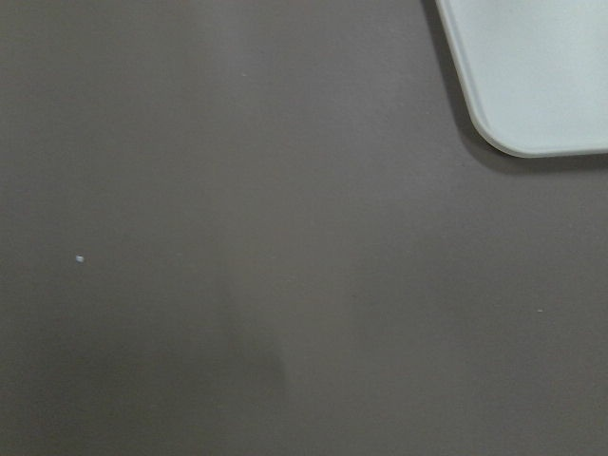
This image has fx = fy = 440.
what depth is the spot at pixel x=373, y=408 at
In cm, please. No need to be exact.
24 centimeters.
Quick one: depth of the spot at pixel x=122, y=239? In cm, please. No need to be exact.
26 centimeters.
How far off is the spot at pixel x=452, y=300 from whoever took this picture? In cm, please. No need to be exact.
26 centimeters.
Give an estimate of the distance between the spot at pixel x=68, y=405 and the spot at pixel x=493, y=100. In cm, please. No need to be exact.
32 centimeters.
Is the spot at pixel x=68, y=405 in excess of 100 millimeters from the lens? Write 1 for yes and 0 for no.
1
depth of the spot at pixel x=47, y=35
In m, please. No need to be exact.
0.30 meters.
